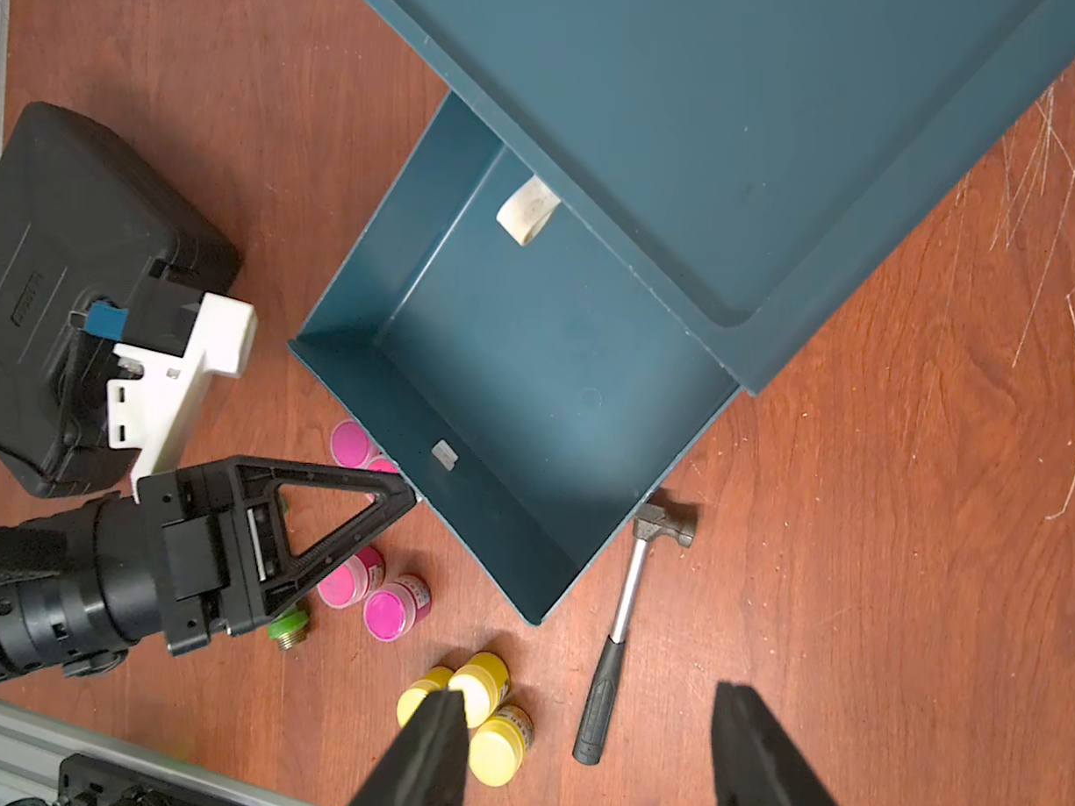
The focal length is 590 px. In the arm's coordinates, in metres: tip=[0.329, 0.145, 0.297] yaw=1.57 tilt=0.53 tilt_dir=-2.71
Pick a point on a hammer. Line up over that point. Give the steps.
Hammer: at (671, 524)
Spot straight below the gripper: (705, 485)
Offset right in the picture ≈ -0.020 m
Offset up in the picture ≈ -0.022 m
Picture right, in the arm's axes = (cos(yaw), sin(yaw)) = (cos(1.57), sin(1.57)) = (0.001, 1.000)
Picture up, in the arm's axes = (-sin(yaw), cos(yaw)) = (-1.000, 0.001)
Move = offset right * picture right + offset up * picture up = -0.020 * (0.001, 1.000) + (-0.022) * (-1.000, 0.001) = (0.022, -0.020) m
Goal = tip + move = (0.329, 0.145) + (0.022, -0.020) = (0.351, 0.125) m
Distance to move = sqrt(0.022^2 + (-0.020)^2) = 0.030 m
Lined up before moving (within 0.02 m)? 0.030 >= 0.02, so no
